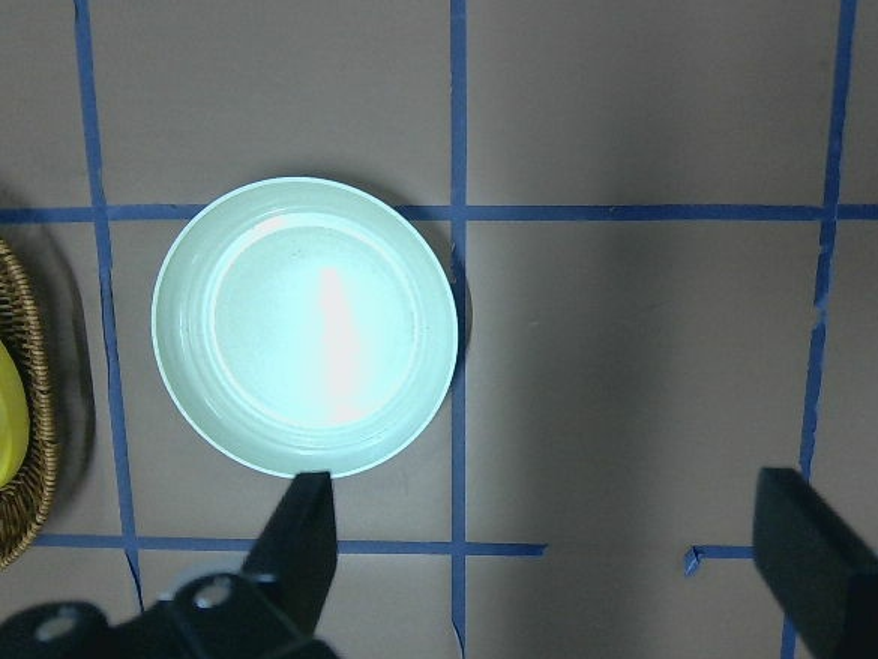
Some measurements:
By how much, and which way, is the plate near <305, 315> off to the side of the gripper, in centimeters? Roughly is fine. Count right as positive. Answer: -14
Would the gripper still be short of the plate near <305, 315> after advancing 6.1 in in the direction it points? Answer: yes
